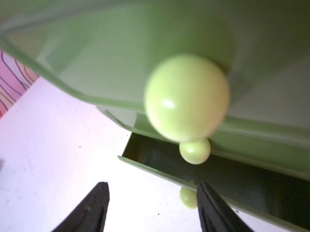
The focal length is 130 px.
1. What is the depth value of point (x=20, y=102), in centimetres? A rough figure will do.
47cm
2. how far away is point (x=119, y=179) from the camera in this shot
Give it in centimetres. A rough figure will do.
23cm
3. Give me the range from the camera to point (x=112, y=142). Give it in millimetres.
266mm
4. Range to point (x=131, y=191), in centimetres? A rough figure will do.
21cm
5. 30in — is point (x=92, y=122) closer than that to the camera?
yes
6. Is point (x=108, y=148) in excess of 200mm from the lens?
yes
